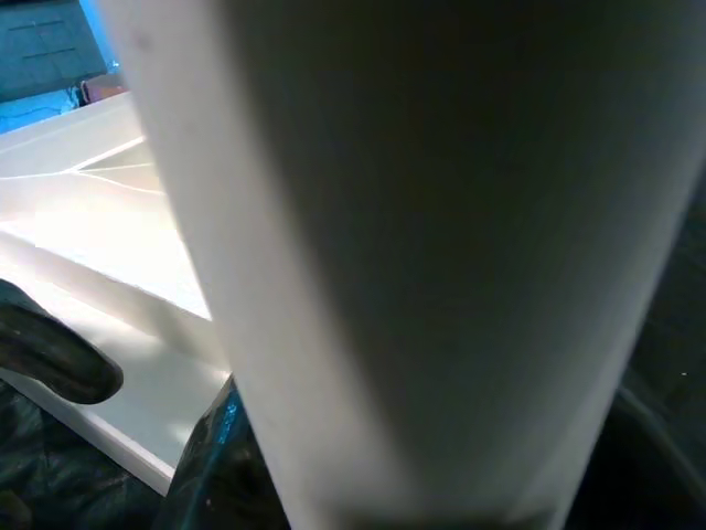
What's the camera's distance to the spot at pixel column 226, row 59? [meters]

Roughly 0.041 m.

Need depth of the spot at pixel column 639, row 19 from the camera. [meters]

The camera is 0.041 m from the spot at pixel column 639, row 19.

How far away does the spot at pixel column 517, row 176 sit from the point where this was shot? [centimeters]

Roughly 4.4 cm from the viewpoint.

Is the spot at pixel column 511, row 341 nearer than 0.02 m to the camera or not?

No

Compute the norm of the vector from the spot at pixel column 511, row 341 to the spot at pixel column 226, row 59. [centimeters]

About 4.2 cm apart.

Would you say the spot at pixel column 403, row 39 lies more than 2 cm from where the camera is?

Yes

